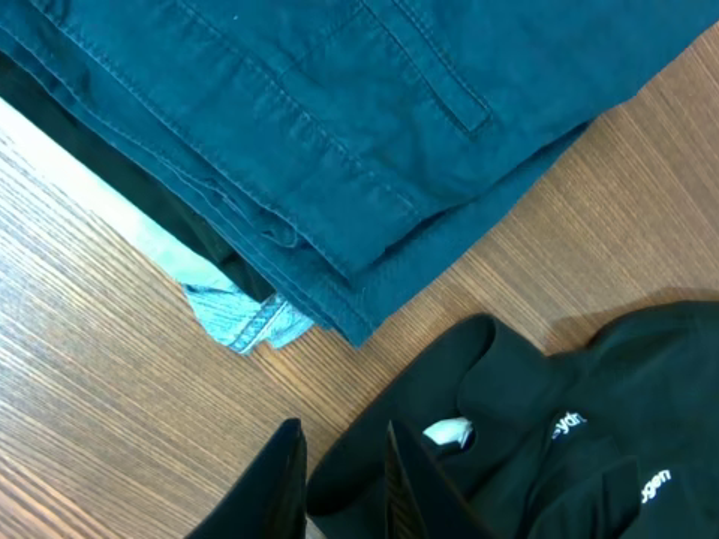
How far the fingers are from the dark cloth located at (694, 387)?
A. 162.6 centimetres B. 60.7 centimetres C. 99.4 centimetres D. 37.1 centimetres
D
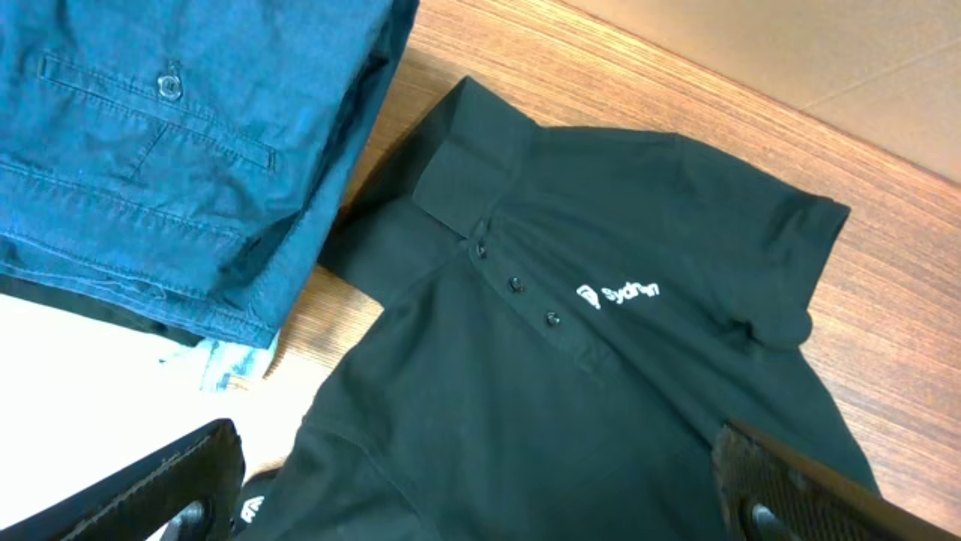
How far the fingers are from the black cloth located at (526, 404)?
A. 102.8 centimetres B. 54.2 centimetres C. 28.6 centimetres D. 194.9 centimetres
C
